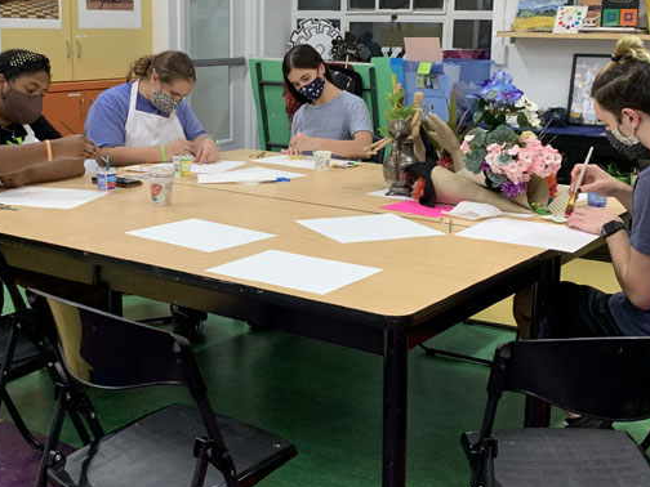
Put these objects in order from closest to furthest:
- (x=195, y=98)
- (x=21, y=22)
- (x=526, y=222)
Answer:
(x=526, y=222) → (x=21, y=22) → (x=195, y=98)

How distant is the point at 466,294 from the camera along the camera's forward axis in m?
2.11

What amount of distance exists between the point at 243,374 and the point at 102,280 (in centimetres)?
121

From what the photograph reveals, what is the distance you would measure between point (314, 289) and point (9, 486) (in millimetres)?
1250

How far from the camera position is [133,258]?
2320mm

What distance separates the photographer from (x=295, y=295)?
201cm

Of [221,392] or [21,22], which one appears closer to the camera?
[221,392]

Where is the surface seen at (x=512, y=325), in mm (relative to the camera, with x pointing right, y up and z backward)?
(858, -372, -4198)

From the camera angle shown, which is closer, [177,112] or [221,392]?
[221,392]

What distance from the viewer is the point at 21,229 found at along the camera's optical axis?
2616mm

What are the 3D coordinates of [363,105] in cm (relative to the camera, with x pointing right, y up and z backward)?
(19, 68, -444)

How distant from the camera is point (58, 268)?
253cm

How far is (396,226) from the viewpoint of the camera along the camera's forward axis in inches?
110

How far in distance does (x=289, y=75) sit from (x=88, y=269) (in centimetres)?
205

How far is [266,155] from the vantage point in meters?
4.31

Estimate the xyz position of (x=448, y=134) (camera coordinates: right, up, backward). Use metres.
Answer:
(0.42, 0.37, -3.10)

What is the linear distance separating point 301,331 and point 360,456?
101cm

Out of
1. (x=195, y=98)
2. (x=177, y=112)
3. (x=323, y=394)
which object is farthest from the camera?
(x=195, y=98)

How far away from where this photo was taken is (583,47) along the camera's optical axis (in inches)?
230

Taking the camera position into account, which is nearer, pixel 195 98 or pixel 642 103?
pixel 642 103

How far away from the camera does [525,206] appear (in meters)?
2.99

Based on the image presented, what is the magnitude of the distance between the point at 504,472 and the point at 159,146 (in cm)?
252

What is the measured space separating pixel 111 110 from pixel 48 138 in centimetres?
41
